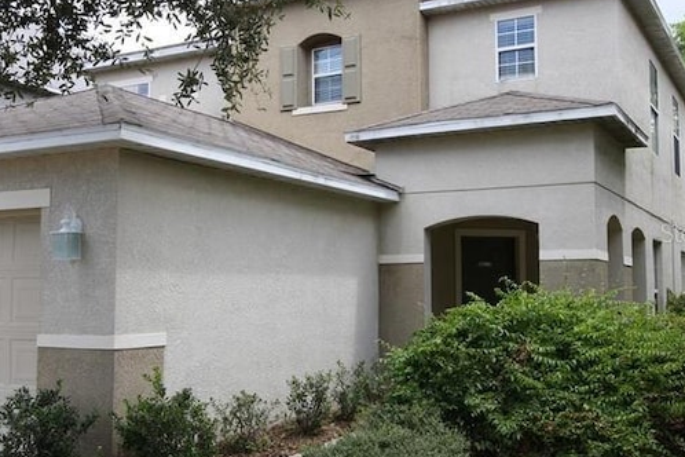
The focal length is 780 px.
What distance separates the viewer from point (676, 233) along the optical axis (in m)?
19.1

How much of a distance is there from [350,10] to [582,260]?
23.4 feet

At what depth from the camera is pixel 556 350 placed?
283 inches

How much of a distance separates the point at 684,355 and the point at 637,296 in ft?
23.6

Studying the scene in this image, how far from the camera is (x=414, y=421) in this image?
260 inches

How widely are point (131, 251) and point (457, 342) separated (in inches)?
129

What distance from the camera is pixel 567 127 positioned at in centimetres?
1143

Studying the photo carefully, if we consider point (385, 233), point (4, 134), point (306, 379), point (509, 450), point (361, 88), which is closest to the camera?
point (509, 450)

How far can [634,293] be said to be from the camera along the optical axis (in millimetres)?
14786

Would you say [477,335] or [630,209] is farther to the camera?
[630,209]

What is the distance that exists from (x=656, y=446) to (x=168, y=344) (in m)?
4.76

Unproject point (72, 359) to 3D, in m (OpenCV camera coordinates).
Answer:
(-2.62, 1.27, 7.57)

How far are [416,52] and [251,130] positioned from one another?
390cm

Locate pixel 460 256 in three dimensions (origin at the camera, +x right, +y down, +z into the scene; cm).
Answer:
(233, 56, 1553)

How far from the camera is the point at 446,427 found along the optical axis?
6.77 metres

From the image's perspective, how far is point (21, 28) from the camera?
7.28 m

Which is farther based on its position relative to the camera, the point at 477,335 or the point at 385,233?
the point at 385,233

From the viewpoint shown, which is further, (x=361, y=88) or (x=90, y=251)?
(x=361, y=88)

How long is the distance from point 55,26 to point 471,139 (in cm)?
674

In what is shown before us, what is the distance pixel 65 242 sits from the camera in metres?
7.57

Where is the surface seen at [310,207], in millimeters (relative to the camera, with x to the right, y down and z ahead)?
(-445, -294, 10787)

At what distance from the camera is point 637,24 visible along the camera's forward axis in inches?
596

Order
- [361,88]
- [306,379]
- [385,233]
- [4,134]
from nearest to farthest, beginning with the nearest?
1. [4,134]
2. [306,379]
3. [385,233]
4. [361,88]
